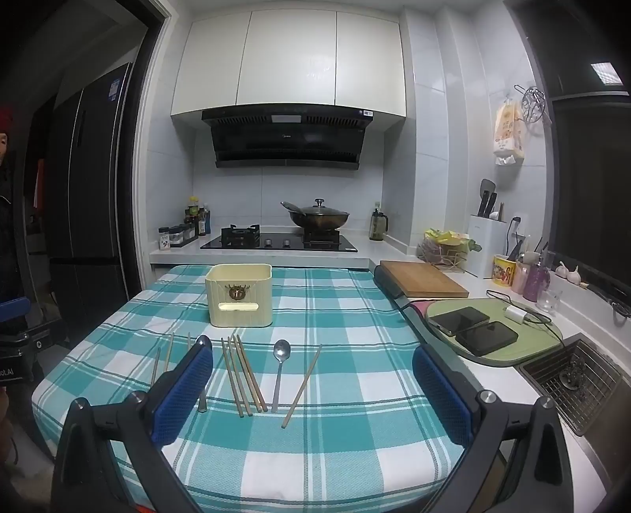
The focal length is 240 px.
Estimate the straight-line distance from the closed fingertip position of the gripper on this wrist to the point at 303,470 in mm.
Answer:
237

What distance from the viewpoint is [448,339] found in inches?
15.71

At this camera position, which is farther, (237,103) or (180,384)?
(237,103)

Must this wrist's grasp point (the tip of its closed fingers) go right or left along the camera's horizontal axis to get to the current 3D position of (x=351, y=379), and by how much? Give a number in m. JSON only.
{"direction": "right", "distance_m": 0.073}

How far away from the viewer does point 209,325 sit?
0.563 meters

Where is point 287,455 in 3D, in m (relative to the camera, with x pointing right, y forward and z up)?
(-0.032, 0.254, -0.242)

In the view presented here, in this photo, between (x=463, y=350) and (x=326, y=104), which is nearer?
(x=463, y=350)

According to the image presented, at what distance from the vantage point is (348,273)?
0.979 meters

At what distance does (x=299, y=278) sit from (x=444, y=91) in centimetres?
120.4

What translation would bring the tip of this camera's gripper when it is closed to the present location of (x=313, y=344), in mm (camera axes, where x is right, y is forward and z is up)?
(4, 388, -121)

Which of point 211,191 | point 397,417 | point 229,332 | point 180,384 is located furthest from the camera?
point 211,191

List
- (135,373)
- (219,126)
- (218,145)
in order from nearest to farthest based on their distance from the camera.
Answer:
(135,373), (219,126), (218,145)

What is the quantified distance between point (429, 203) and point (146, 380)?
1243mm

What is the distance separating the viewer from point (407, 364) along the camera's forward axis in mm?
446

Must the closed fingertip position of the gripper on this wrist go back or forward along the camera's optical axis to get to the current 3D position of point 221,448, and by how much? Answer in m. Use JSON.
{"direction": "forward", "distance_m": 0.120}

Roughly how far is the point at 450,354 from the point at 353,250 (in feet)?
2.524

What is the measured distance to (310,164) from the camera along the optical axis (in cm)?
140.9

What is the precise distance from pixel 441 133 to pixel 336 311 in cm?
100.7

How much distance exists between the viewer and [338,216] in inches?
45.54

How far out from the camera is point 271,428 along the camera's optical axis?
0.980 ft

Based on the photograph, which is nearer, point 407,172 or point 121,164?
point 121,164

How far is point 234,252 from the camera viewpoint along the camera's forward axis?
102.3cm

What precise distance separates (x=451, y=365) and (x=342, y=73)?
1315 millimetres

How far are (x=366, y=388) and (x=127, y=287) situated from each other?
1.149 m

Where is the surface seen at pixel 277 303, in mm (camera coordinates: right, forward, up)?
(-100, 706, -90)

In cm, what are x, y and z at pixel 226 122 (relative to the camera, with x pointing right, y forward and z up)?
(-45.8, 107.6, 81.5)

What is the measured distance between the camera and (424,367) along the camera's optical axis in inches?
3.71
